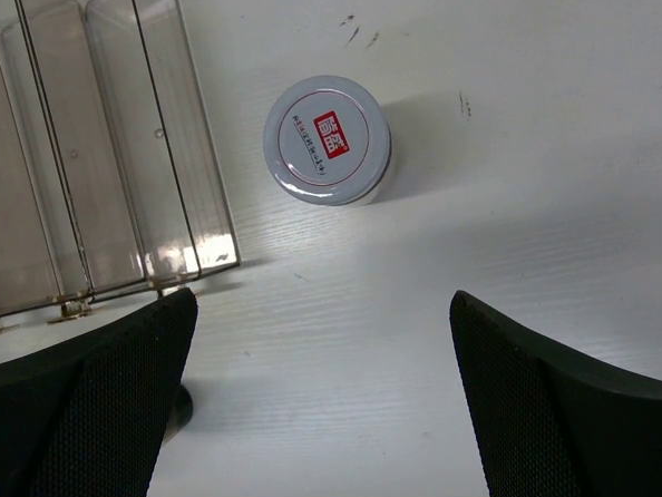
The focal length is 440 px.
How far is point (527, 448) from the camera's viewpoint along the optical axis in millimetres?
86

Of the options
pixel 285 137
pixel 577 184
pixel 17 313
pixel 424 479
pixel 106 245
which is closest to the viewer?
pixel 285 137

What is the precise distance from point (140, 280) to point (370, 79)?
0.228 m

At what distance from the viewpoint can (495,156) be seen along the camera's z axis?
0.280 metres

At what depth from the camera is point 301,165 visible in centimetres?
21.0

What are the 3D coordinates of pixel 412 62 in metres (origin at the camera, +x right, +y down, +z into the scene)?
(0.054, -0.122, 0.285)

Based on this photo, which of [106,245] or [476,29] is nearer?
[476,29]

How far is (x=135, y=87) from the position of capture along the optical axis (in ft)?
1.076

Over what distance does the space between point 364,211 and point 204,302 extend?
0.458 feet

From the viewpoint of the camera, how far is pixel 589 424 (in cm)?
6.5

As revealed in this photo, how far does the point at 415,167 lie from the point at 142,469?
235 millimetres

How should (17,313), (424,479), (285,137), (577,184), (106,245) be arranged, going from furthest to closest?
(17,313) → (106,245) → (424,479) → (577,184) → (285,137)

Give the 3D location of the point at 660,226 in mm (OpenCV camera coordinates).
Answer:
(203, -13, 263)

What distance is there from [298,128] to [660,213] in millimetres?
228

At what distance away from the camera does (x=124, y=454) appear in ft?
0.334

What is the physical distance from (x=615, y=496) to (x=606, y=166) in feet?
0.841

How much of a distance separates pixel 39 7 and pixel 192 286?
0.814 ft

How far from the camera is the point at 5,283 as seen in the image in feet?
1.208

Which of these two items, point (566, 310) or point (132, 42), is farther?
point (132, 42)

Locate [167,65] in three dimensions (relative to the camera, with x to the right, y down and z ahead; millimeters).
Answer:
(-121, -135, 321)

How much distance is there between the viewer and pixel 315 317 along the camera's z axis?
1.032 feet

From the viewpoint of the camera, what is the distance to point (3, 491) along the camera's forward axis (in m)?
0.070

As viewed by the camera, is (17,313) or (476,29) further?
(17,313)
